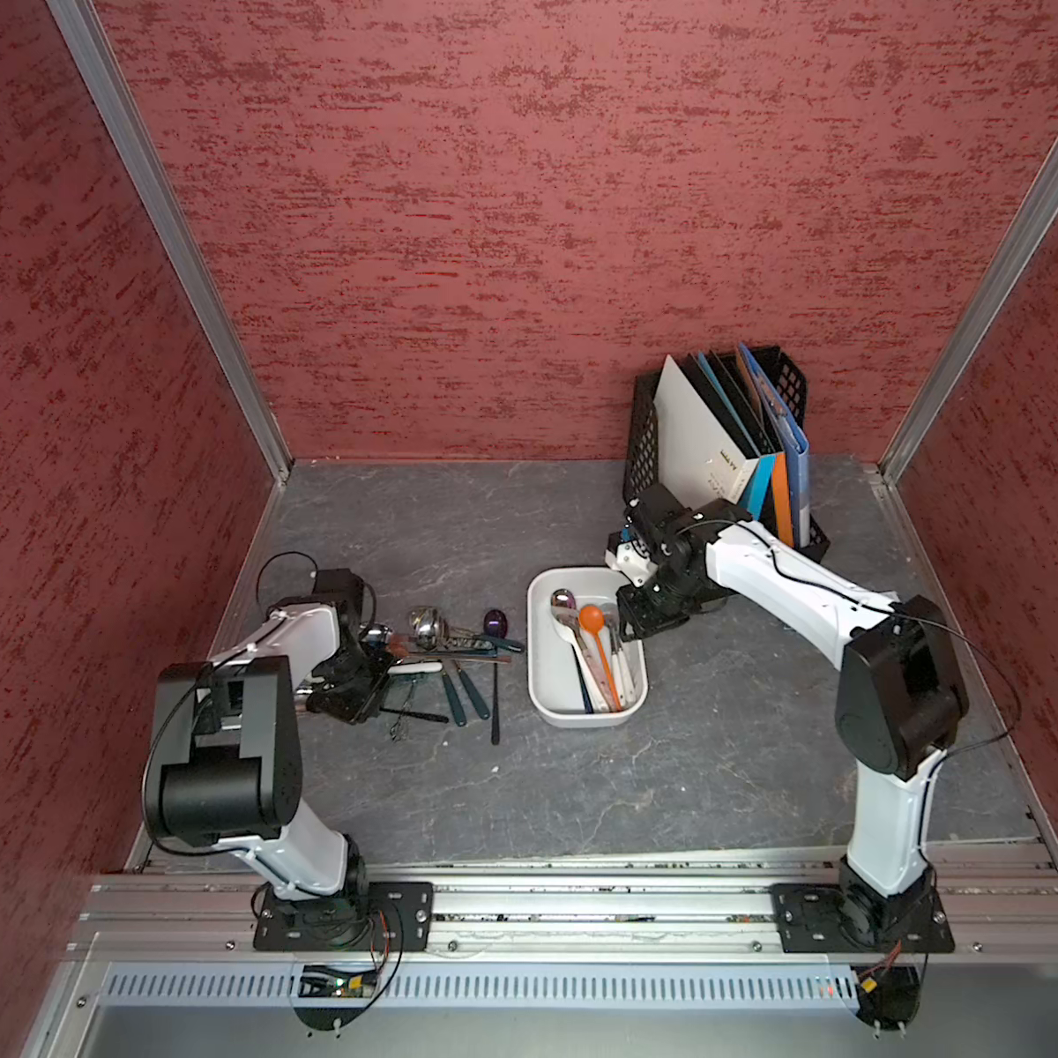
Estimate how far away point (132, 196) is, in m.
0.840
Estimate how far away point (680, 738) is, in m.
0.896
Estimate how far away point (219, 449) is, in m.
1.057
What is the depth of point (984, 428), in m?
1.015
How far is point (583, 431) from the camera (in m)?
1.216
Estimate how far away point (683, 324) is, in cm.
103.1
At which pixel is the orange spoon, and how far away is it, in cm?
(591, 618), 99.5 cm
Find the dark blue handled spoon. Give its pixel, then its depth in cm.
(562, 600), 101.4 cm
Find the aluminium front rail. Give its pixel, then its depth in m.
(1022, 917), 0.773 m
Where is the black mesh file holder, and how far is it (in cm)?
(789, 369), 101.5 cm
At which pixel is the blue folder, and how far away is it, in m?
(798, 448), 0.845 m
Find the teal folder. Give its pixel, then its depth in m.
(758, 466), 0.826 m
